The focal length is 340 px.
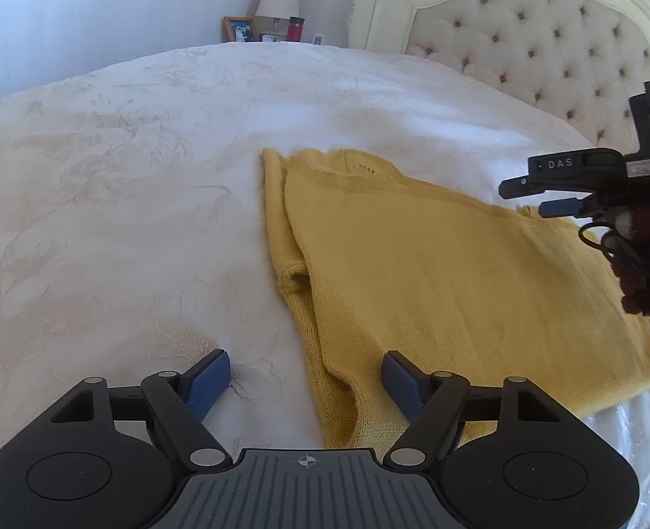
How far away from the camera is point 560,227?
34.4 cm

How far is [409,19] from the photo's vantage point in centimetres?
113.1

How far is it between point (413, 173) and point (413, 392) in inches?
10.64

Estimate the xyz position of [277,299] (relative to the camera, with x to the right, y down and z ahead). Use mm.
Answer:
(-24, 17, 168)

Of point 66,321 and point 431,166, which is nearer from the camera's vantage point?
point 66,321

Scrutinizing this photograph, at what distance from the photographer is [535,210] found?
14.24 inches

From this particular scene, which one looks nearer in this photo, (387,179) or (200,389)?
(200,389)

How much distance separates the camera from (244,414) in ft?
0.397

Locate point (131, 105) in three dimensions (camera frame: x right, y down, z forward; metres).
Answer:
(-0.218, -0.185, 0.311)

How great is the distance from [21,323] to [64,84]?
0.409m

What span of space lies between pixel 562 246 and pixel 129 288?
400 mm

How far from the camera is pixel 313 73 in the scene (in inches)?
21.32

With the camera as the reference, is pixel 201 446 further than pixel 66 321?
No

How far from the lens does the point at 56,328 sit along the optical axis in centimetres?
12.1

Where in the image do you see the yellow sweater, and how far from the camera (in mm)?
(447,285), 208 mm

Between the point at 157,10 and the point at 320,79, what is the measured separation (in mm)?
1042

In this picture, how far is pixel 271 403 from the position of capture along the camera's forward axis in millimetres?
127

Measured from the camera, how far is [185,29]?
1.120 metres
